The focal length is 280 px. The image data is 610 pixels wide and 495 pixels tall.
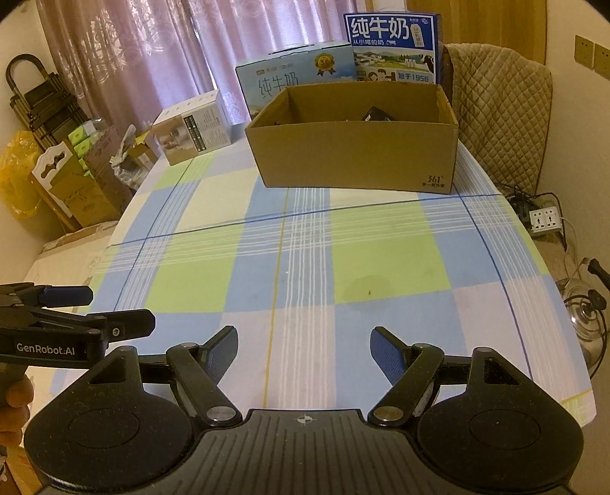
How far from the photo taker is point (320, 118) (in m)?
0.591

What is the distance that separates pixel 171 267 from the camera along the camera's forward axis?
44.5 centimetres

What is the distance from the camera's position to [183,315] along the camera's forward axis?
1.233 feet

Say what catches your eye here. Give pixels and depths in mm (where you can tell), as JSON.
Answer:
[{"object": "kettle", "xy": [583, 308]}, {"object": "power strip", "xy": [545, 221], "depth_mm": 638}, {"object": "quilted chair", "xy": [500, 114], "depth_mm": 623}]

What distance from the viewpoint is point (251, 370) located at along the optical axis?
0.308 metres

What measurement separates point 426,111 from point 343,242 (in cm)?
36.5

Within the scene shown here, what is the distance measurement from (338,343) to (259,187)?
348 mm

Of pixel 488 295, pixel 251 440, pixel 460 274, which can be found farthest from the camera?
pixel 460 274

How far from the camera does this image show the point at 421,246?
14.71 inches

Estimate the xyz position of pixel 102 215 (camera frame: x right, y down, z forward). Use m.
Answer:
(-0.978, -0.233, 1.113)

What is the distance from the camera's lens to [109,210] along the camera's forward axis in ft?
3.622

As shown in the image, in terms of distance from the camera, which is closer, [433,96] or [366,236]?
[366,236]

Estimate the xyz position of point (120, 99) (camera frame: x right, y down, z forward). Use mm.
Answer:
(-1175, -1046, 1310)

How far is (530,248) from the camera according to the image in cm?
32.7

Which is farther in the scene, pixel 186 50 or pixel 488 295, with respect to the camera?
pixel 186 50

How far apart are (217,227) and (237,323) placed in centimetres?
20.4

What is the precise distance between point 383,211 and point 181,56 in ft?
5.093

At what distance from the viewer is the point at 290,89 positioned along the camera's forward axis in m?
0.544
